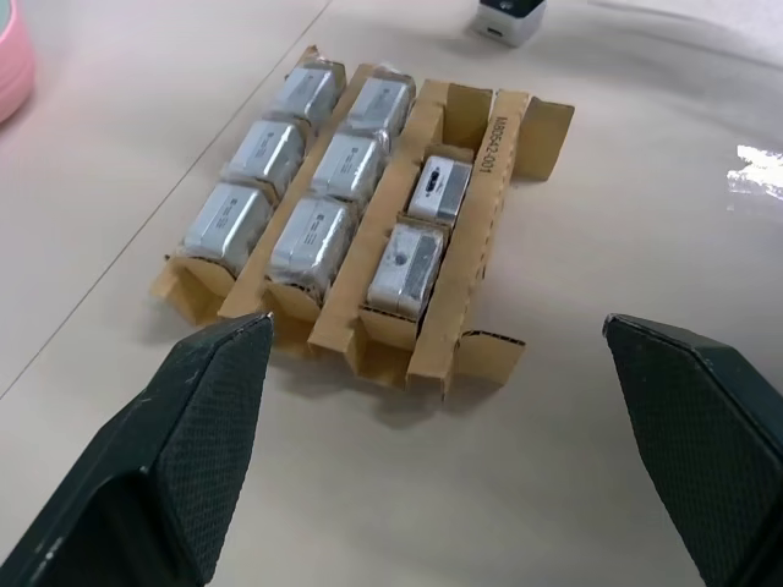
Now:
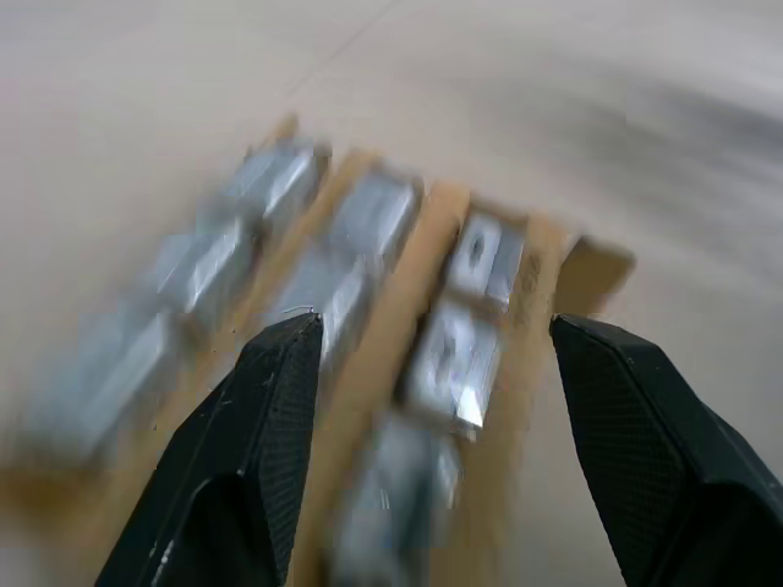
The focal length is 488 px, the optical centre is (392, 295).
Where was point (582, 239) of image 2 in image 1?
[533, 99]
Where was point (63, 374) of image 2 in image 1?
[200, 221]
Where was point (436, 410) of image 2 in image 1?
[431, 215]
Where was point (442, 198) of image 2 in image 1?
[429, 90]
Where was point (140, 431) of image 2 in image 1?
[250, 251]
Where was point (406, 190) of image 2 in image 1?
[401, 83]
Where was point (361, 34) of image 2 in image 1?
out of view
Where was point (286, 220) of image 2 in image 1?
[319, 118]
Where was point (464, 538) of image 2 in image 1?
[454, 283]
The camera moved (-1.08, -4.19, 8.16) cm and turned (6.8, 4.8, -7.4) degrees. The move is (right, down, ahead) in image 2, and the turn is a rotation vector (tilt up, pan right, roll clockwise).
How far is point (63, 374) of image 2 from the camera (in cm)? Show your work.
Match in image 1: (200, 221)
Lens distortion: small
Corrected for the turn = (200, 221) rotated by (-6.8, -4.8, 7.4) degrees = (162, 251)
Shift in y = 251 − 374 = -123 px
Pixels from centre = 251 − 295 = -44 px
Depth = (focal length × move down − pixels from centre × move ahead) ÷ shift = (488 × (-4.19) − (-44) × 8.16) ÷ (-123) = (-2044.72 − (-359.04)) ÷ (-123) = -1685.68 ÷ (-123) = 13.7 cm
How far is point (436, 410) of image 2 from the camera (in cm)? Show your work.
Match in image 1: (431, 215)
Lens distortion: small
Corrected for the turn = (431, 215) rotated by (-6.8, -4.8, 7.4) degrees = (396, 277)
Shift in y = 277 − 410 = -133 px
Pixels from centre = 277 − 295 = -18 px
Depth = (focal length × move down − pixels from centre × move ahead) ÷ shift = (488 × (-4.19) − (-18) × 8.16) ÷ (-133) = (-2044.72 − (-146.88)) ÷ (-133) = -1897.84 ÷ (-133) = 14.3 cm
